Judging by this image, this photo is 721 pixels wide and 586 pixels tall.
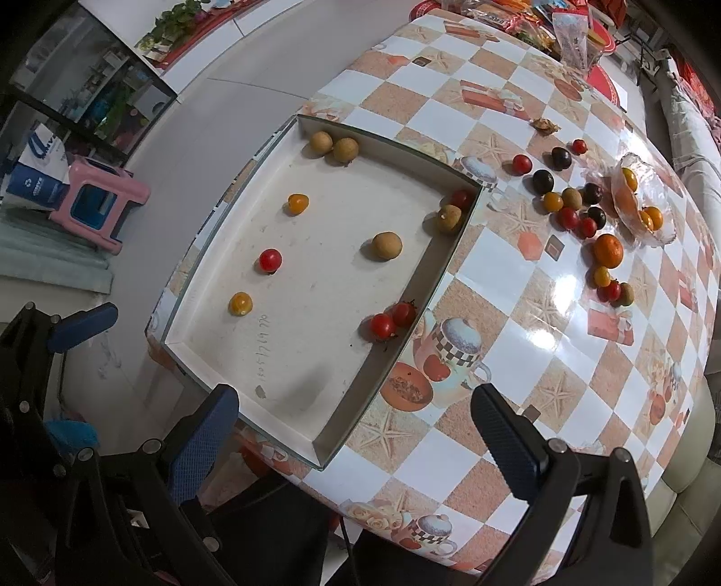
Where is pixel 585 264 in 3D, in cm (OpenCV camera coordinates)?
(25.6, -4.8, 22.6)

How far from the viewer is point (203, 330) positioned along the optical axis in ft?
0.890

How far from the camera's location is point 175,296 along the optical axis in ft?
0.938

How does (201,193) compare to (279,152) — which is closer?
(279,152)

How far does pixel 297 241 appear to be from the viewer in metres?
0.265

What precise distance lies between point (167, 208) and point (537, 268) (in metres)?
1.324

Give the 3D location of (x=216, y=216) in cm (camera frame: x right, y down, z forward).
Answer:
(-16.3, -10.9, 28.8)

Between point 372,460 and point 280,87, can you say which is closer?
point 372,460

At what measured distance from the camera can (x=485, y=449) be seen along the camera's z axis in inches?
8.98

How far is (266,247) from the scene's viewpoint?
269 millimetres

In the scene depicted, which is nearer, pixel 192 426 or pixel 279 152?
pixel 192 426

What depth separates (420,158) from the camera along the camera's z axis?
0.761 feet

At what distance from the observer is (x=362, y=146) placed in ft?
0.837

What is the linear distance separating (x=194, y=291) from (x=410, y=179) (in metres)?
0.255

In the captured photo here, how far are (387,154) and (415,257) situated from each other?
111 mm

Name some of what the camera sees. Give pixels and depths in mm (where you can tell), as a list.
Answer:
- red tomato (270, 259): 245 mm
- shallow white tray (225, 373): 262 mm
- pink stool (96, 201)
- glass dish (640, 203)
- brown longan (385, 244): 232 mm

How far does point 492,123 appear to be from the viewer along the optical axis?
0.252 metres

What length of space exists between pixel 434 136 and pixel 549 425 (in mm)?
339
